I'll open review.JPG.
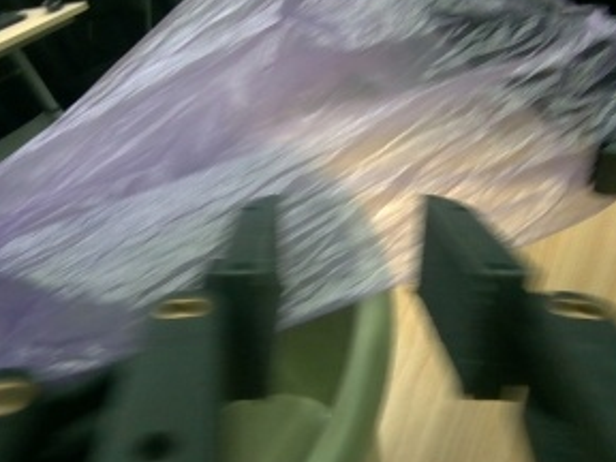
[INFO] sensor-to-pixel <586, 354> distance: 2.4 inches.
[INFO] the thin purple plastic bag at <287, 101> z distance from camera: 5.5 inches.
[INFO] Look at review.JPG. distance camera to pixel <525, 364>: 2.7 inches.
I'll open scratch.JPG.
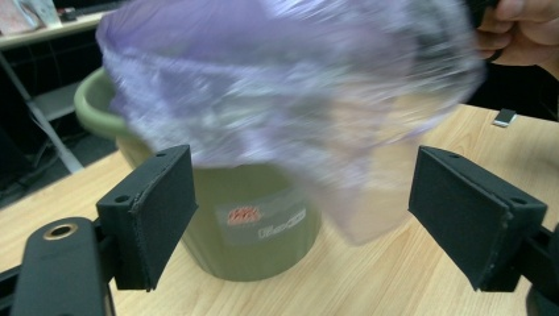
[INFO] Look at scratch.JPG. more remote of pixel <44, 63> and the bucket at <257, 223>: Pixel <44, 63>.
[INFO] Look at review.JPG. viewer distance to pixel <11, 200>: 5.7 inches.
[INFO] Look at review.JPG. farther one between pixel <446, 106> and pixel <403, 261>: Pixel <446, 106>.
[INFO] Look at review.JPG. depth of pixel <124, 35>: 82.2 inches.
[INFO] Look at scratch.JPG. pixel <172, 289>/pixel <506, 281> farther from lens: Pixel <172, 289>.
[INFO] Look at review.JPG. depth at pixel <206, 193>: 4.9 inches.
